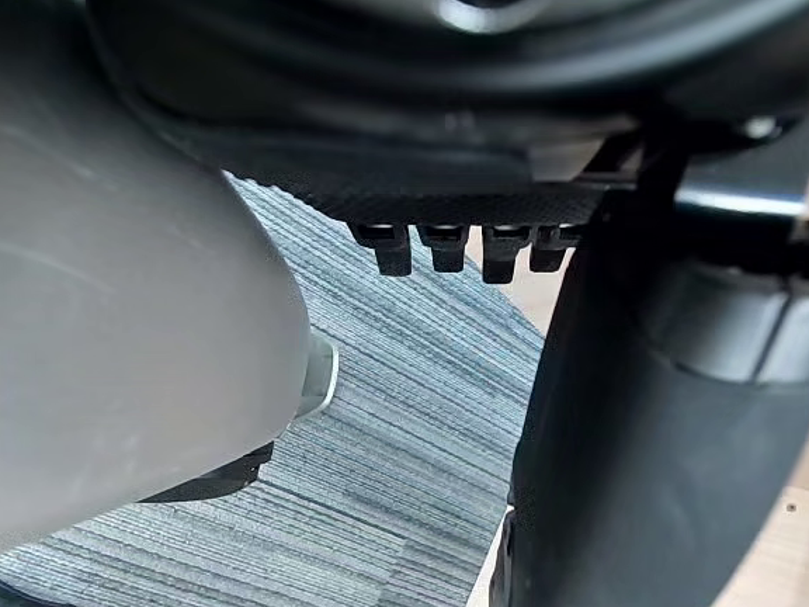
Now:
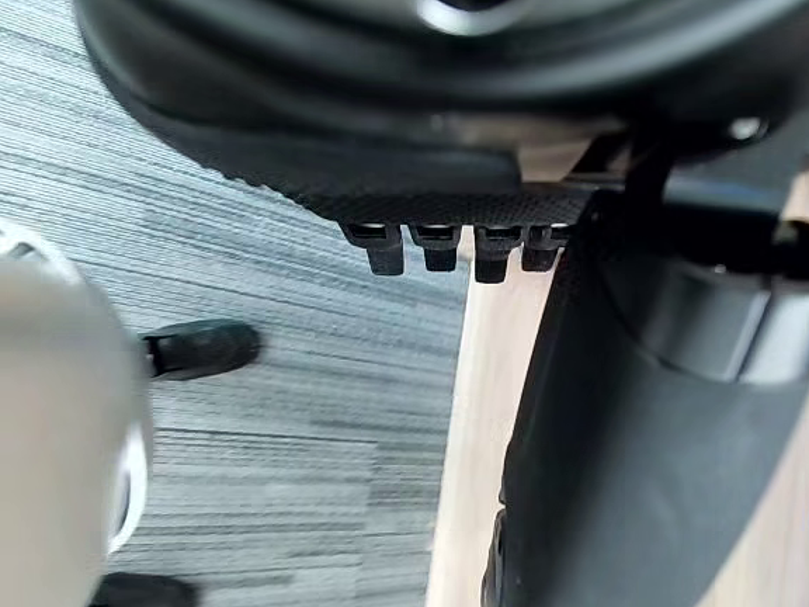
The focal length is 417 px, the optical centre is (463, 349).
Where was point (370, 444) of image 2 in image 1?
[398, 539]
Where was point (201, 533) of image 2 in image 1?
[180, 588]
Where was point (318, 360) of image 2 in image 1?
[378, 425]
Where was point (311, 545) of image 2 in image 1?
out of view
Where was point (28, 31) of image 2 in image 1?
hidden
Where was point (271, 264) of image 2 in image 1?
[369, 311]
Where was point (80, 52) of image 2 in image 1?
hidden
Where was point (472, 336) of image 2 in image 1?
hidden
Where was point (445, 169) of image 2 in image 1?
on the gripper
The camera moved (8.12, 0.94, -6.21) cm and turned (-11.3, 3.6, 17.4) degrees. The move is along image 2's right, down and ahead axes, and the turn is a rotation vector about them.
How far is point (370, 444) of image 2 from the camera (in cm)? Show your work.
Same point in image 1: (398, 539)
Lens distortion: small
With the camera's turn undone = (398, 539) rotated by (11.3, -3.6, -17.4) degrees = (421, 462)
Parallax in x = 421 - 370 = 51 px
Pixels from centre = 421 - 463 = -42 px
Depth = (focal length * move right - pixels from centre * move ahead) / parallax = (417 * 8.12 - (-42) * (-6.21)) / 51 = (3386.04 - 260.82) / 51 = 3125.22 / 51 = 61.3 cm
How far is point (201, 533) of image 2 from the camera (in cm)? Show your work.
Same point in image 1: (180, 588)
Lens distortion: small
With the camera's turn undone = (180, 588) rotated by (11.3, -3.6, -17.4) degrees = (241, 566)
Parallax in x = 241 - 201 = 40 px
Pixels from centre = 241 - 463 = -222 px
Depth = (focal length * move right - pixels from centre * move ahead) / parallax = (417 * 8.12 - (-222) * (-6.21)) / 40 = (3386.04 - 1378.62) / 40 = 2007.42 / 40 = 50.2 cm
